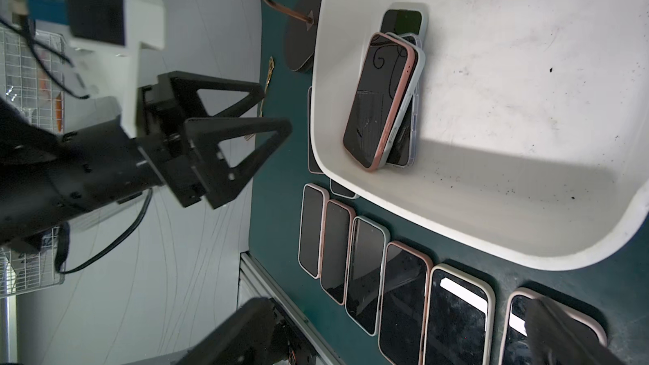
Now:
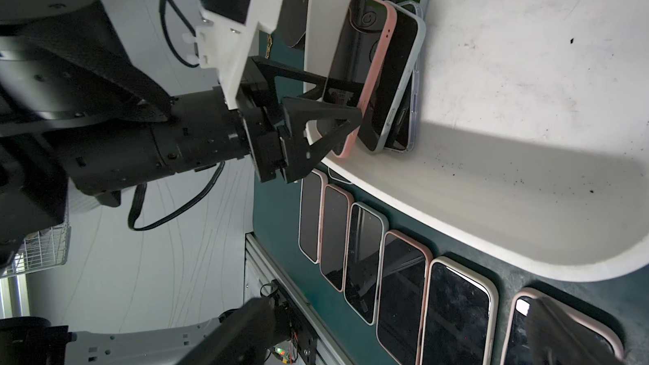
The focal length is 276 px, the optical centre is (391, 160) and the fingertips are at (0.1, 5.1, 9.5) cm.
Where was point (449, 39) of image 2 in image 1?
[445, 66]
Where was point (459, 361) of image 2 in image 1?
[460, 363]
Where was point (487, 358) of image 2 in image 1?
[486, 358]
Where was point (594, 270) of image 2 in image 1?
[576, 259]
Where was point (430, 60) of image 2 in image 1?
[429, 85]
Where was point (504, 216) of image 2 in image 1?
[498, 221]
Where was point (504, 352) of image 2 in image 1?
[502, 351]
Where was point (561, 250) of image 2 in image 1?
[548, 245]
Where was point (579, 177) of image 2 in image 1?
[562, 185]
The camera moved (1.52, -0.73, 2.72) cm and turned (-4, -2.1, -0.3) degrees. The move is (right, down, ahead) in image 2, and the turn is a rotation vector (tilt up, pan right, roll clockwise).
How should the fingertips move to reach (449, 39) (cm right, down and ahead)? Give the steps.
Match in image 1: (445, 66)
Lens distortion: small
Without the rotation = (445, 66) rotated by (4, 2.1, 0.3) degrees = (458, 43)
Parallax in x = 458 - 449 = 9 px, too small to triangulate
Depth ≈ 28.5 cm
Right of the camera ≈ 5.9 cm
Down from the camera ≈ -11.6 cm
Offset = (right, down, depth) - fingertips = (5.9, -11.6, 28.5) - (0.1, 5.1, 9.5) = (5.8, -16.7, 19.0) cm
Between the fingers? no
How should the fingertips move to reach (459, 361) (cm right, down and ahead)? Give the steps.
Match in image 1: (460, 363)
Lens distortion: small
Without the rotation = (460, 363) rotated by (4, 2.1, 0.3) degrees = (466, 337)
Parallax in y = 337 - 361 = -24 px
Pixels from centre = 337 - 160 = 177 px
Depth = (focal length · move down - pixels from centre · move ahead) / parallax = (276 · (-0.73) - 177 · 2.72) / (-24) = (-201.48 - 481.44) / (-24) = -682.92 / (-24) = 28.5 cm
Right of the camera ≈ 7.0 cm
Down from the camera ≈ 19.4 cm
Offset = (right, down, depth) - fingertips = (7.0, 19.4, 28.5) - (0.1, 5.1, 9.5) = (6.9, 14.3, 19.0) cm
Between the fingers? no
